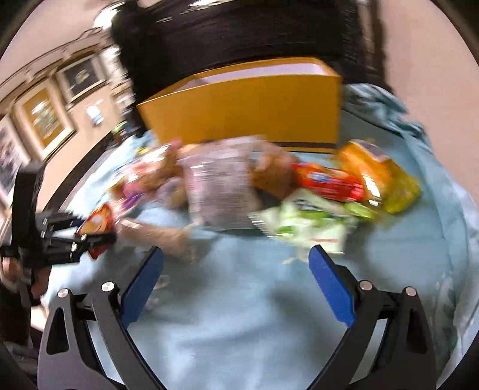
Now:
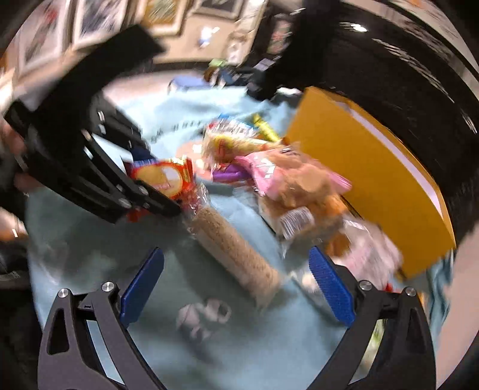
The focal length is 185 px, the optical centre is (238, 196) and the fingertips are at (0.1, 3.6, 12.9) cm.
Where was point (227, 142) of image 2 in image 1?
[122, 182]
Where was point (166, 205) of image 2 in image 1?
[102, 237]
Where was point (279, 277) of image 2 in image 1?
[179, 232]
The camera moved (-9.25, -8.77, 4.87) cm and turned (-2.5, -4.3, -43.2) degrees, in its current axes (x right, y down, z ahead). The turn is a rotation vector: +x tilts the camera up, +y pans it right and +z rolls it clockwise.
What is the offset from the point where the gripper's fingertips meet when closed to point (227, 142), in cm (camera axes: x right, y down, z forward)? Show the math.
Same point in image 1: (122, 182)
Lens distortion: too large to triangulate
Estimated depth ≈ 20.9 cm
Right of the camera = (x - centre x) × depth / focal length = (227 - 238) × 20.9 / 185 = -1.2 cm
Down from the camera = (y - centre y) × depth / focal length = (142 - 196) × 20.9 / 185 = -6.1 cm
From the fingertips = (right, down, depth) - fingertips = (-1.2, -6.1, 20.9) - (0.1, 3.6, 12.9) = (-1.3, -9.7, 8.0) cm
Between the fingers? no
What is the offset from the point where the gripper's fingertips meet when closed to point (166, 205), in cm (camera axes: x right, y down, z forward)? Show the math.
Same point in image 1: (102, 237)
Lens distortion: too large to triangulate
Estimated depth ≈ 15.3 cm
Right of the camera ≈ -6.3 cm
Down from the camera ≈ 0.8 cm
From the fingertips = (right, down, depth) - fingertips = (-6.3, 0.8, 15.3) - (0.1, 3.6, 12.9) = (-6.4, -2.8, 2.4) cm
Between the fingers? no
